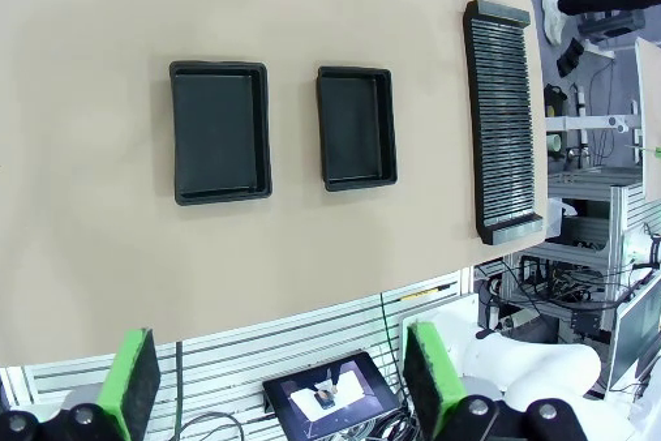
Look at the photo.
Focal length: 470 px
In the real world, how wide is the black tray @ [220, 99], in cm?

12.8 centimeters

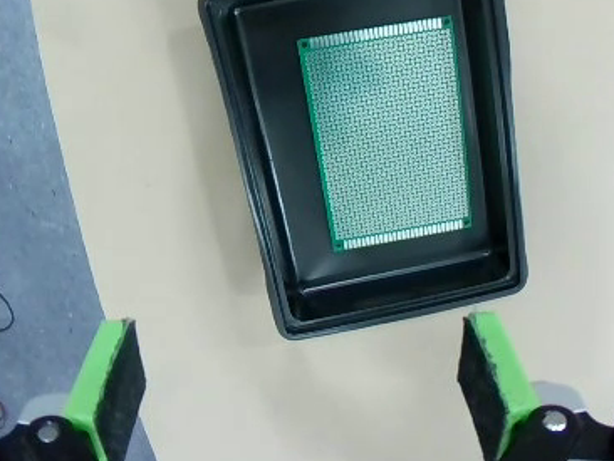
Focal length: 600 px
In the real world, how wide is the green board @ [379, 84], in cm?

7.8 centimeters

